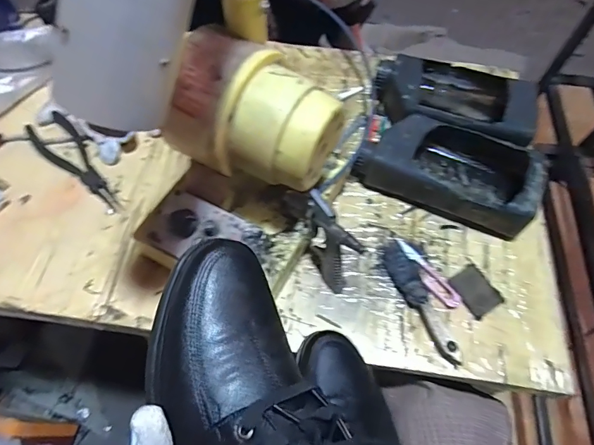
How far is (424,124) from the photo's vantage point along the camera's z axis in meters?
0.52

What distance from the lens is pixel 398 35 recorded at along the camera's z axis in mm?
1548

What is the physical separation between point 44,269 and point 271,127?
1.121 ft

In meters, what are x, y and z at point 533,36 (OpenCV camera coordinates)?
(0.940, -0.740, 1.581)

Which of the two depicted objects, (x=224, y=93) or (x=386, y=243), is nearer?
(x=224, y=93)

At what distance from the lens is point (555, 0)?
4.928 feet

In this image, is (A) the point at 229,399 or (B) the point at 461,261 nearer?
(A) the point at 229,399

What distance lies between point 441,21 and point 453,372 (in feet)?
5.20

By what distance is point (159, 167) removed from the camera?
0.56 m

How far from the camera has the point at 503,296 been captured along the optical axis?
463 mm

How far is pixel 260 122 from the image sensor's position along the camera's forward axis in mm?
334

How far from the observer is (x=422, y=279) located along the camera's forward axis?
47.2 cm

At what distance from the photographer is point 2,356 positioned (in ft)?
2.93

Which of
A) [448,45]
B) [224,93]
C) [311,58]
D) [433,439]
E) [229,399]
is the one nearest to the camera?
[229,399]

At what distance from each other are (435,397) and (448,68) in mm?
453

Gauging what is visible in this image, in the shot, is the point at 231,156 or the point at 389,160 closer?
the point at 231,156

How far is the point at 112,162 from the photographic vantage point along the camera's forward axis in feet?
1.82

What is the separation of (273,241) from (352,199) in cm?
14.9

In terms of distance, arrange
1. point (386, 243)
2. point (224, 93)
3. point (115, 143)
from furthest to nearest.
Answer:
1. point (115, 143)
2. point (386, 243)
3. point (224, 93)

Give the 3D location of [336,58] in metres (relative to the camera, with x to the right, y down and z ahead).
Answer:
(0.067, -0.275, 0.670)

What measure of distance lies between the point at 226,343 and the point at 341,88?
47.9cm

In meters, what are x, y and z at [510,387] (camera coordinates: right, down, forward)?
(0.227, 0.175, 0.420)

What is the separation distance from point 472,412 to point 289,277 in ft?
0.81
